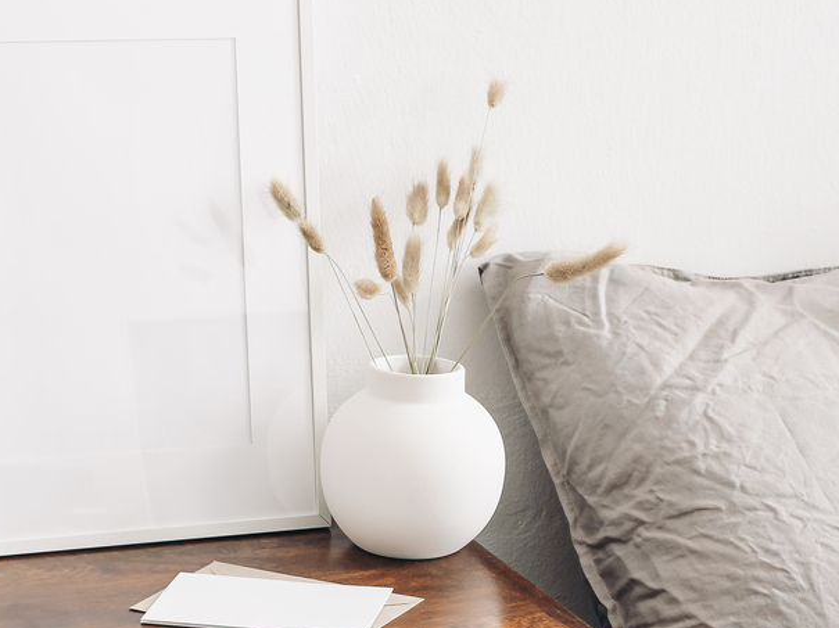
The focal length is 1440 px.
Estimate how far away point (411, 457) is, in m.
1.17
